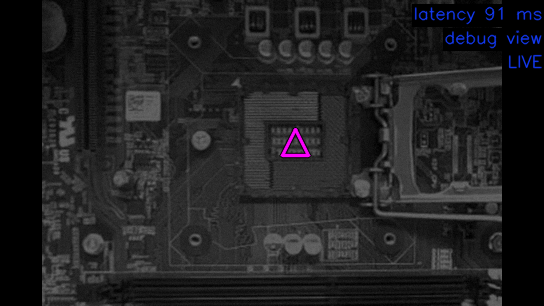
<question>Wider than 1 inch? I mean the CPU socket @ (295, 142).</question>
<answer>yes</answer>
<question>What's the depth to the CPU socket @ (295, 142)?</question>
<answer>8.0 inches</answer>
